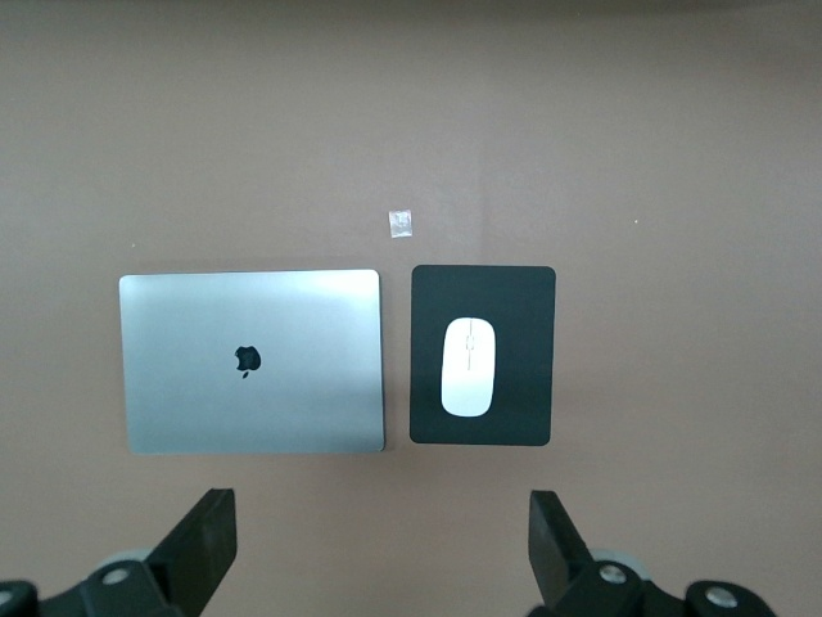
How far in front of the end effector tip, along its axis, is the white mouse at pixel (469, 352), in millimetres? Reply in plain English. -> Ignoring sideways offset, the white mouse at pixel (469, 352) is ahead of the fingertips along the gripper's axis by 410 millimetres.
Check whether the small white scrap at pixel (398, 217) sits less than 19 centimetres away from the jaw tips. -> no
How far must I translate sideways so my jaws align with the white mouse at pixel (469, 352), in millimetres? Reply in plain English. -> The TCP must translate sideways to align with the white mouse at pixel (469, 352), by 72 millimetres to the right.
